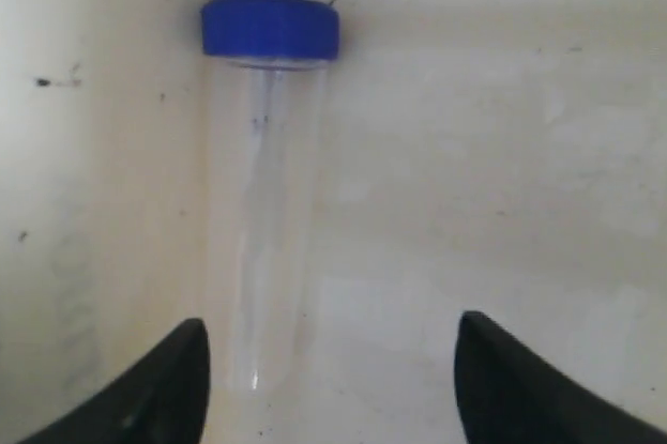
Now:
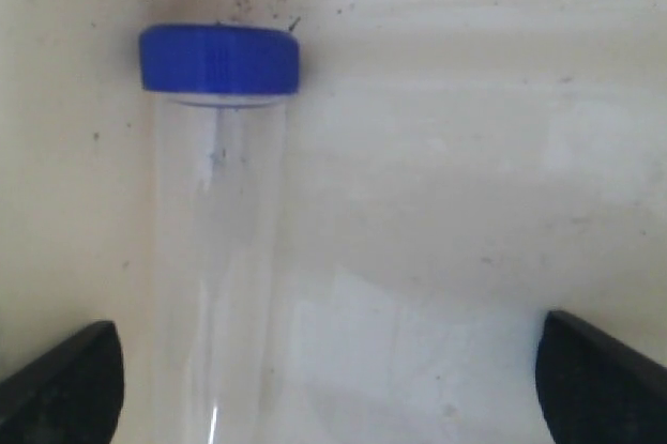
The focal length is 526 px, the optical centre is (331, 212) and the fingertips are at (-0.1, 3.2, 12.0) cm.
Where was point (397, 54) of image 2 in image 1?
[424, 26]
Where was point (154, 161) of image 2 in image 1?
[209, 121]
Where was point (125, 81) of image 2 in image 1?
[189, 48]
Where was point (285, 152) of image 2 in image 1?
[323, 115]
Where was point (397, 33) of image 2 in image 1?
[424, 8]
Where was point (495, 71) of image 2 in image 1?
[509, 42]
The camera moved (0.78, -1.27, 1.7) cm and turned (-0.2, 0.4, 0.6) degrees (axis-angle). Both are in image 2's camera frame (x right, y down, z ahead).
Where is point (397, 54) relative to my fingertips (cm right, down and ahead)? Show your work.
In image 1: (424, 26)
Lens distortion: small
Without the rotation = (424, 26) rotated by (0.2, -0.4, -0.6) degrees = (418, 23)
Shift in y = 23 - 54 = -31 px
Pixels from centre = 23 - 212 = -189 px
Depth = (focal length · move down - pixels from centre · move ahead) / shift = (526 · (-1.27) - (-189) · 1.7) / (-31) = (-668.02 - (-321.3)) / (-31) = -346.72 / (-31) = 11.2 cm
Right of the camera = (x - centre x) · depth / focal length = (397 - 331) · 11.2 / 526 = 1.4 cm
Down from the camera = (y - centre y) · depth / focal length = (54 - 212) · 11.2 / 526 = -3.4 cm
From the fingertips = (right, down, depth) - fingertips = (1.4, -3.4, 11.2) - (-0.1, 3.2, 12.0) = (1.5, -6.6, -0.8) cm
Between the fingers? no
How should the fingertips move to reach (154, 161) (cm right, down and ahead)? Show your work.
In image 1: (209, 121)
Lens distortion: small
Without the rotation = (209, 121) rotated by (0.2, -0.4, -0.6) degrees = (204, 120)
Shift in x = 204 - 154 = 50 px
Pixels from centre = 204 - 331 = -127 px
Depth = (focal length · move right - pixels from centre · move ahead) / shift = (526 · 0.78 - (-127) · 1.7) / 50 = (410.28 - (-215.9)) / 50 = 626.18 / 50 = 12.5 cm
Right of the camera = (x - centre x) · depth / focal length = (154 - 331) · 12.5 / 526 = -4.2 cm
Down from the camera = (y - centre y) · depth / focal length = (161 - 212) · 12.5 / 526 = -1.2 cm
From the fingertips = (right, down, depth) - fingertips = (-4.2, -1.2, 12.5) - (-0.1, 3.2, 12.0) = (-4.1, -4.4, 0.5) cm
Between the fingers? no
